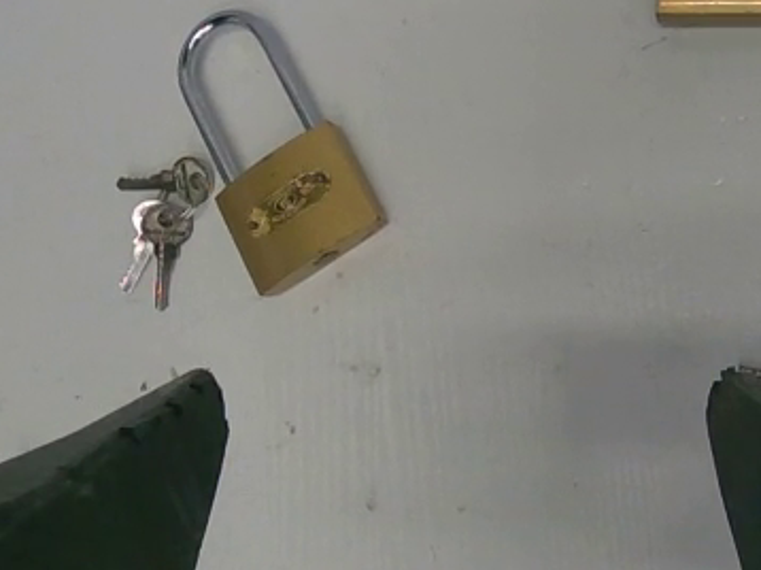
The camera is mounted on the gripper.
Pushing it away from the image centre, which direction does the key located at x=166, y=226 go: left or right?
left
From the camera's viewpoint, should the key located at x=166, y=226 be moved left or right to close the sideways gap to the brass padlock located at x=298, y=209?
right
